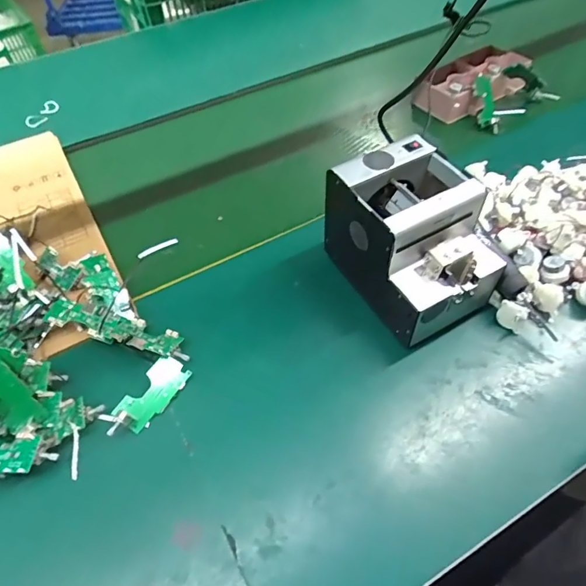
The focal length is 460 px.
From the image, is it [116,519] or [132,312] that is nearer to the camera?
[116,519]

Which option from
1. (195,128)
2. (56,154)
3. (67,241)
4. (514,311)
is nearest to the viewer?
(514,311)

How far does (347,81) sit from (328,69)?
60 millimetres

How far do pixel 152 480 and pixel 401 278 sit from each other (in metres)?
0.332

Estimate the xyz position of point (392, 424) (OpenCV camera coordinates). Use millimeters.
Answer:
(105, 138, 486)

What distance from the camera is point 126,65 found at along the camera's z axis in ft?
4.295

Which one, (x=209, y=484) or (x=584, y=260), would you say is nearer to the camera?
(x=209, y=484)

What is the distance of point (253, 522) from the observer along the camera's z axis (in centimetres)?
43.8

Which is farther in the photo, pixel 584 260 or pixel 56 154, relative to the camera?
pixel 56 154

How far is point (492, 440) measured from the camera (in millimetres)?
479

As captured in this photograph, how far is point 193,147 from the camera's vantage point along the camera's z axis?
1329mm

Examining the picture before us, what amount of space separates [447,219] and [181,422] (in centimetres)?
35.8

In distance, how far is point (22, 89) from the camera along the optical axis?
4.097 ft

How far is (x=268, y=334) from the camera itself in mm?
558

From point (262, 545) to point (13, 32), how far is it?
8.437ft

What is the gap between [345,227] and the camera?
540 mm

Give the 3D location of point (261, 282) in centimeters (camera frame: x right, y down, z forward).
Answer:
(-4.2, -1.4, 60.7)

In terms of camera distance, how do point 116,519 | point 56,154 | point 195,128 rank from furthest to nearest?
1. point 195,128
2. point 56,154
3. point 116,519

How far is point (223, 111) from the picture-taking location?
3.728ft

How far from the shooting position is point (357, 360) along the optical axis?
53.6 cm

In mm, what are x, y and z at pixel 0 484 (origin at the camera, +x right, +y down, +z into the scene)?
(-297, 195, 468)

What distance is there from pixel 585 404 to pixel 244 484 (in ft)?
1.241

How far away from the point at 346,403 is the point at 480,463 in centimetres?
14.6
